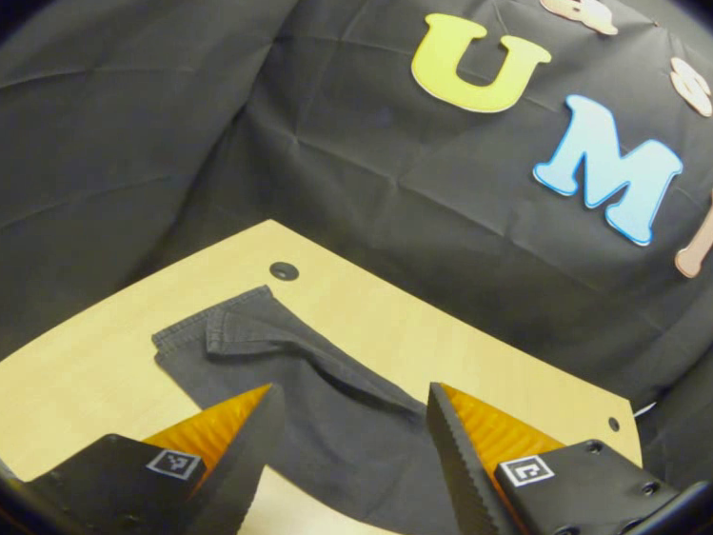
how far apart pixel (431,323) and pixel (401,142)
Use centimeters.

58.2 centimeters

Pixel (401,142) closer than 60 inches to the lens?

yep

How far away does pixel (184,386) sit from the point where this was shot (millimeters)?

309 millimeters

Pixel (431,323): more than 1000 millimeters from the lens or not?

nope

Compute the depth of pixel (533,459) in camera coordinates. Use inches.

2.4 inches

